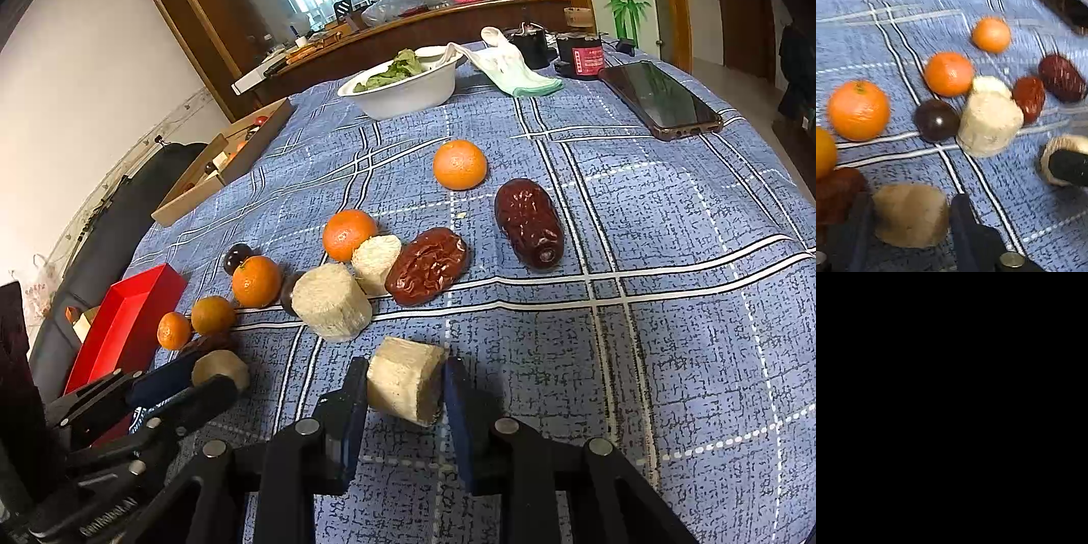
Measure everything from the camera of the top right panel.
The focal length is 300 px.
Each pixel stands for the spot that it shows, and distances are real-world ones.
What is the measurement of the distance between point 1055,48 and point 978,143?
180 mm

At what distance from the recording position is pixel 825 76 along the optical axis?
0.196 meters

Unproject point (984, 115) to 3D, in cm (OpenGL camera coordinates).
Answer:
(1.8, 1.1, -16.8)

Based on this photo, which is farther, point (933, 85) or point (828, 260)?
point (933, 85)

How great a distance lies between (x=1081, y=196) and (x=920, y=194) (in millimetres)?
120

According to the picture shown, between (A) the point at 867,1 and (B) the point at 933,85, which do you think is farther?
(A) the point at 867,1

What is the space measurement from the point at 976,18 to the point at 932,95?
0.150 metres

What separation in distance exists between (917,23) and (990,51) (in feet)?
0.248

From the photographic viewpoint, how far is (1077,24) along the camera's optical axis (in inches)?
14.44

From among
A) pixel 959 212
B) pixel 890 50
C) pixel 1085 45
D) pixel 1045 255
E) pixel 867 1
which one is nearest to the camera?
pixel 959 212

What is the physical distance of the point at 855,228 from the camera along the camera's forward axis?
91 millimetres

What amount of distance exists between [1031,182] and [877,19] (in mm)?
200

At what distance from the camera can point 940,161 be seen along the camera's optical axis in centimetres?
17.6

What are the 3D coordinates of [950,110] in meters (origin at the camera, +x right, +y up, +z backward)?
(-0.001, 0.015, -0.178)

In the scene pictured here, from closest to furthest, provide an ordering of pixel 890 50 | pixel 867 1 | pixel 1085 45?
pixel 890 50 < pixel 867 1 < pixel 1085 45

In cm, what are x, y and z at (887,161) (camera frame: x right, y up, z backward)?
(-3.6, -1.4, -16.5)

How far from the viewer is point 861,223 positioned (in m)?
0.094

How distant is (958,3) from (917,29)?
0.294ft

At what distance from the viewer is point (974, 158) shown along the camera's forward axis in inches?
7.26

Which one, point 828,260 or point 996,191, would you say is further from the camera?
point 996,191

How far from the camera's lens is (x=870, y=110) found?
0.156 metres

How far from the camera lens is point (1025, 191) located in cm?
17.7

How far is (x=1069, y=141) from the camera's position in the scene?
0.572 feet
